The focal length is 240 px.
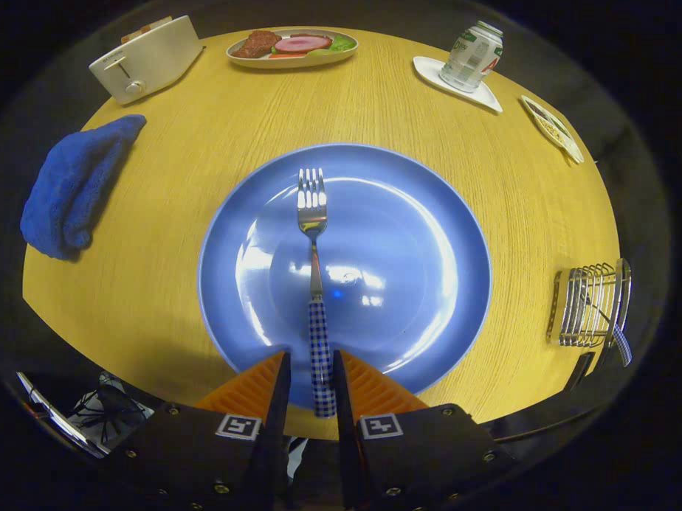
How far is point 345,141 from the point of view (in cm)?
20.0

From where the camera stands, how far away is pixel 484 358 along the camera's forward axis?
0.577 ft

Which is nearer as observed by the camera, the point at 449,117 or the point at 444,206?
the point at 444,206

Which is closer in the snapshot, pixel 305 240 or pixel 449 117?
pixel 305 240

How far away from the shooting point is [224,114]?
0.197 meters

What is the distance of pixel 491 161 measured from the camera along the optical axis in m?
0.216

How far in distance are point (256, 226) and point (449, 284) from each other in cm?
15.3

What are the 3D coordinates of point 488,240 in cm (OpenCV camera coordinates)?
(13.8, -1.6, 19.6)

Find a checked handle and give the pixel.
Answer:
(621, 346)

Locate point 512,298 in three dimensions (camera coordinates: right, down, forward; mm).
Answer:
(168, 45, 189)

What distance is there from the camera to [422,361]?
15.4 cm

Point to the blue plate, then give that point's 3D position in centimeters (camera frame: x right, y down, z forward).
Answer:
(415, 281), at (5.6, 2.2, 17.4)

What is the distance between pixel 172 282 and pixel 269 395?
13.9 centimetres

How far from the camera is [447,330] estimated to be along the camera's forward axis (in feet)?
0.531

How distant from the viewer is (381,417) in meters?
0.066

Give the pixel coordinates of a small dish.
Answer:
(552, 128)

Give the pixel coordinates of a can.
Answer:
(472, 56)

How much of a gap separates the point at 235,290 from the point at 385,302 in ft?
0.351

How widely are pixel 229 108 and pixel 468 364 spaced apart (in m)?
0.380

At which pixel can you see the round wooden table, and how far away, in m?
[170,207], 0.173 m

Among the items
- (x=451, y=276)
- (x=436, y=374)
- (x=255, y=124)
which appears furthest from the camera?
(x=255, y=124)

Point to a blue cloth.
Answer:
(74,186)

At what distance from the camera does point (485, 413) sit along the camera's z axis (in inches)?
6.38
